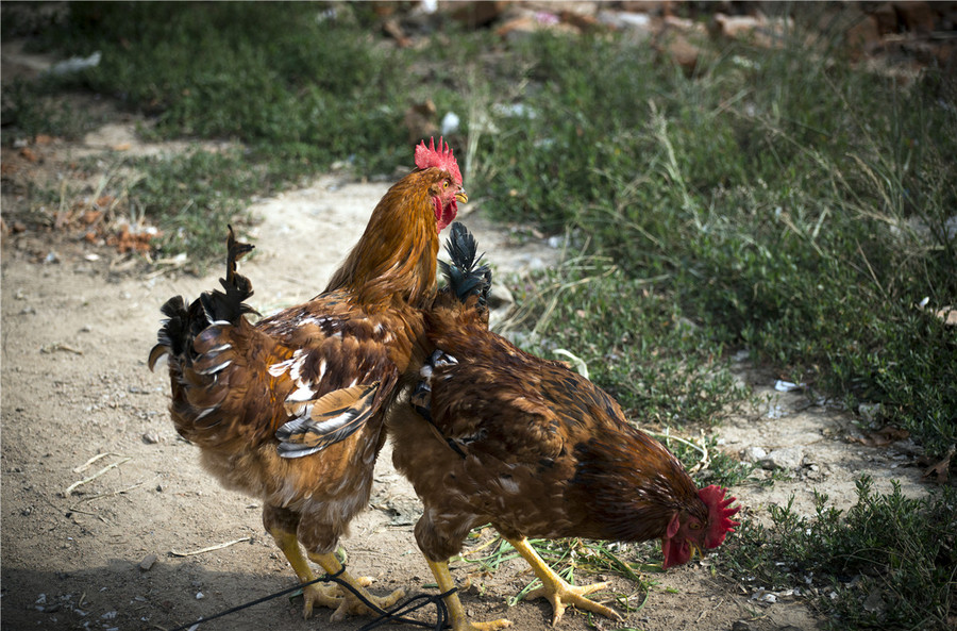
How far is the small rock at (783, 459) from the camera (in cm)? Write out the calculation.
Endpoints: (757, 462), (804, 456)
Actual size ≈ 25.3 cm
Size in the image = sqrt((804 - 757)^2 + (462 - 456)^2) = 47 px
Focal length ≈ 720 px
Distance from the camera = focal length * actual size / size in the image = 720 * 25.3 / 47 = 387.6 cm
